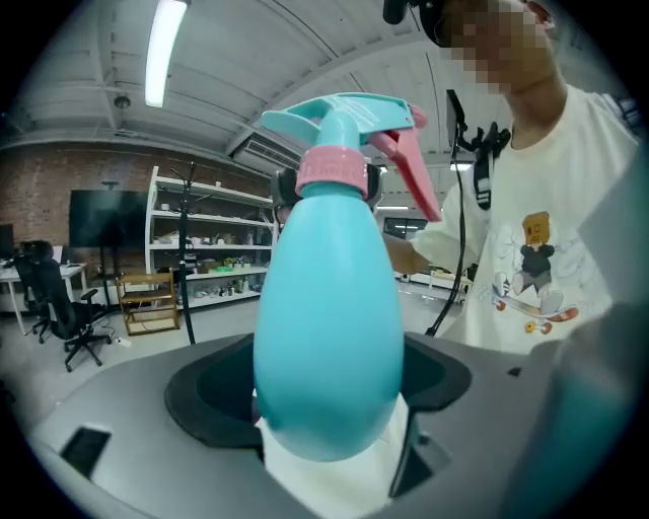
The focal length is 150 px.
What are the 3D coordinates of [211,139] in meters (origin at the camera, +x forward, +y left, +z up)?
(1.873, 1.920, 2.071)

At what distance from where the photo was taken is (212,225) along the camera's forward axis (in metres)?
2.348

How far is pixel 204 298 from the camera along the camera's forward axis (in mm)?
2001

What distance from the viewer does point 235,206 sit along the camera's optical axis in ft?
8.618

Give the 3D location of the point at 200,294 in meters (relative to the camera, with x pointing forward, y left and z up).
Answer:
(2.006, 1.935, -0.553)

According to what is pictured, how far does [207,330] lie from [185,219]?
1.428 metres

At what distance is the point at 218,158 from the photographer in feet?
6.808

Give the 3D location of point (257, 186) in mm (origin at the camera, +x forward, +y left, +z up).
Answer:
(2887, 1384, 1542)

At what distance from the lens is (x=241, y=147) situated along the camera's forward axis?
79.90 inches

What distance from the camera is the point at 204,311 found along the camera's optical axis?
1.926m

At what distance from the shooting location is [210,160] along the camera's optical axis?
2069 mm

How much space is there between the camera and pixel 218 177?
2.265 meters

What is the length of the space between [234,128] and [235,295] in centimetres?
271.2

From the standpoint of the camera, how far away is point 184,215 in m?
0.872
